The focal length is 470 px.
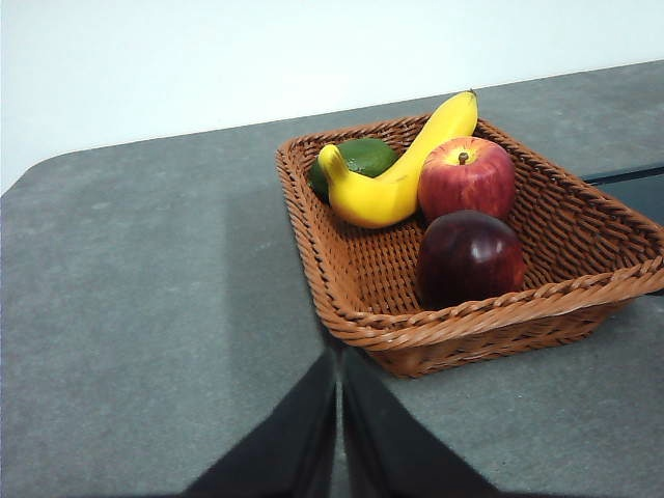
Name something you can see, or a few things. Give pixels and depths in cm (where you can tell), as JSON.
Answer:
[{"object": "banana", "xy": [398, 172], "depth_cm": 38.2}, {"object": "plum", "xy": [470, 258], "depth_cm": 26.1}, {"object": "green fruit", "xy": [359, 158], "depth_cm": 40.6}, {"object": "wicker basket", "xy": [353, 310]}, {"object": "red apple", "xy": [466, 176], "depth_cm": 32.3}]

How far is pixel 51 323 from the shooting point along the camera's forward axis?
0.344 metres

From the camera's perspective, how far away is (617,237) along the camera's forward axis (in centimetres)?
27.7

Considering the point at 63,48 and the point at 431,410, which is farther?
the point at 63,48

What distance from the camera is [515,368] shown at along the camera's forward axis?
267mm

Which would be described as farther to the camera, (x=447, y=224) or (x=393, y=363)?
(x=447, y=224)

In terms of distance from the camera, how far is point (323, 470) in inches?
3.86

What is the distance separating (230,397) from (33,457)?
0.104m

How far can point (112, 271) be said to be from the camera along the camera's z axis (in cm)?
39.7

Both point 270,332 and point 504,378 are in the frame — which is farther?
point 270,332

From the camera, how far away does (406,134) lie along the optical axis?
0.457 metres

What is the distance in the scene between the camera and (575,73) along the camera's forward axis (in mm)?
776

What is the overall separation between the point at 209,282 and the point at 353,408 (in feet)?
0.955

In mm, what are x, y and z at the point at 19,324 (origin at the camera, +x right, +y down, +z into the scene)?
(-235, 55, 346)

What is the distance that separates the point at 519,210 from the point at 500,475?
0.204 m

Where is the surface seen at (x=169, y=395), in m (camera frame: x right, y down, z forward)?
(-0.099, 0.085, 0.275)

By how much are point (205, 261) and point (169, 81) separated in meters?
0.380

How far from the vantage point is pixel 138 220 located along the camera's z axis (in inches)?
18.55
